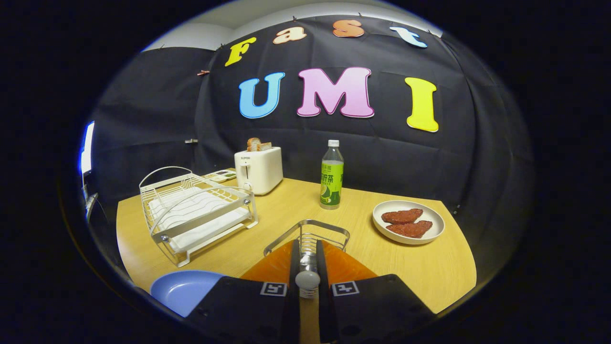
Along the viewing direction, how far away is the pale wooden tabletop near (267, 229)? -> 32.9 cm
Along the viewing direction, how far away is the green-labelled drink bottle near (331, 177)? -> 39.2 cm
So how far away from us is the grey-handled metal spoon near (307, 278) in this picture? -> 7.5 cm
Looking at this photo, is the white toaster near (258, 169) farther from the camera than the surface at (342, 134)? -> no
